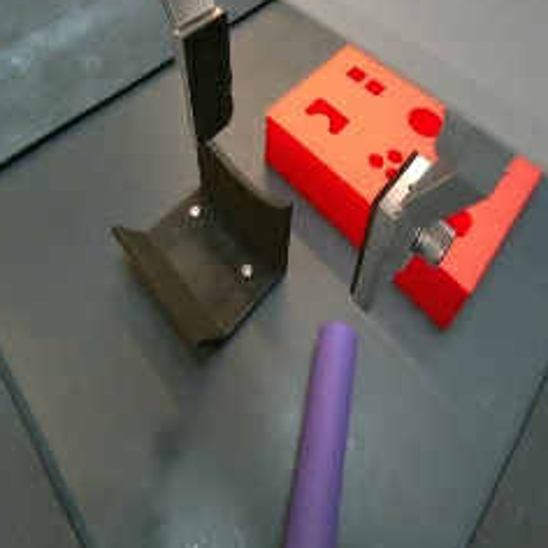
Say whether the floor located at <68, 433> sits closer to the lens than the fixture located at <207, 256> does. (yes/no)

yes

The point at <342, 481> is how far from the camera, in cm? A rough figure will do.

~27 cm

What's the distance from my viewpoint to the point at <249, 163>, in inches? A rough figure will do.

~16 in

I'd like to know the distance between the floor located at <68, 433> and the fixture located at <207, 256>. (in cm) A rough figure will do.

~16 cm

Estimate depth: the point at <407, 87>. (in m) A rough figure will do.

~0.40 m

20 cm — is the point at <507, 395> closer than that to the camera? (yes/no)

no

